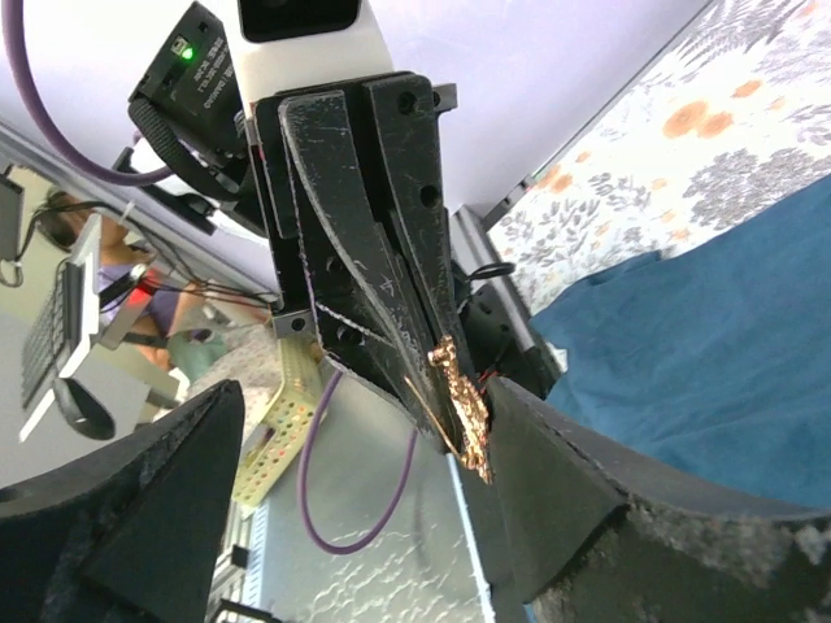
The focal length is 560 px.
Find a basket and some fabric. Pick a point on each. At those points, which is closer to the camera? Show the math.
Basket: pixel (274, 441), depth: about 81.4 cm
Fabric: pixel (738, 343), depth: about 37.3 cm
Comparison: 37.3 < 81.4
Closer: fabric
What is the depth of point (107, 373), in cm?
249.6
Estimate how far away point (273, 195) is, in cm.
20.2
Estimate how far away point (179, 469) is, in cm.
10.0
